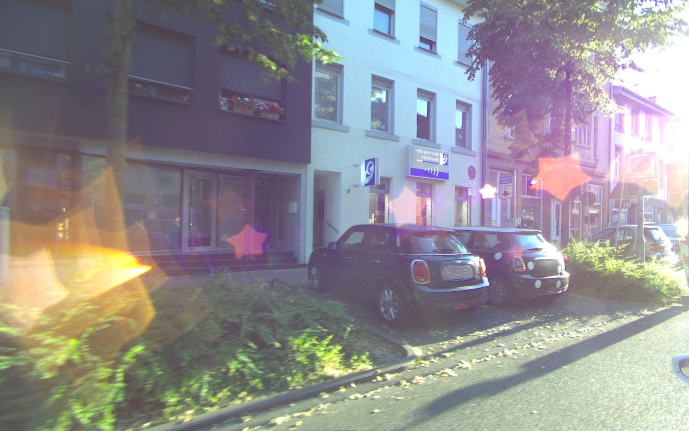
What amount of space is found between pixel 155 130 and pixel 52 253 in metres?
4.53

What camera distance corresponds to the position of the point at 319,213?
1385 cm

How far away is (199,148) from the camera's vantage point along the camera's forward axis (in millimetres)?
9074

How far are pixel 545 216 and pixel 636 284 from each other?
37.5ft

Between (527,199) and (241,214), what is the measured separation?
676 inches

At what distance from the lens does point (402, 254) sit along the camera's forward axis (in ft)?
16.6

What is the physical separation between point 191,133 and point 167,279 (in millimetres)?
3522

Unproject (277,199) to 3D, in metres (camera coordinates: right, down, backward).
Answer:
(-2.44, -0.64, -12.36)

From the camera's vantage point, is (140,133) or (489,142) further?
(489,142)

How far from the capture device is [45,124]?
24.4 feet

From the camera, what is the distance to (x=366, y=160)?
11099 millimetres

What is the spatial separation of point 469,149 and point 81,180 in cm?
1338

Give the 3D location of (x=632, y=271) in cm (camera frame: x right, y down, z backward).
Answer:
(606, 109, -751)

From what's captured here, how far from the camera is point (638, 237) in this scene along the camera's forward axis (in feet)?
35.6

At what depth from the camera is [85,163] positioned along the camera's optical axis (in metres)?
8.13

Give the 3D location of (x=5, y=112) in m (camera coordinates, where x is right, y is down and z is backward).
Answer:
(-6.88, -2.05, -7.12)

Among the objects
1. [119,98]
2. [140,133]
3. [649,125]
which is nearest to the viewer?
[119,98]

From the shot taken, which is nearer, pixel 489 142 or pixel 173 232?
pixel 173 232

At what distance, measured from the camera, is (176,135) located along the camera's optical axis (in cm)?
878

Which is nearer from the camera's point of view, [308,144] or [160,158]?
[160,158]

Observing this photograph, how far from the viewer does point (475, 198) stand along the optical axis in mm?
15221

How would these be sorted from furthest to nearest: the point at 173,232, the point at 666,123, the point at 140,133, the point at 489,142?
the point at 666,123 → the point at 489,142 → the point at 173,232 → the point at 140,133

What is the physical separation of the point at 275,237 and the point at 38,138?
6772mm
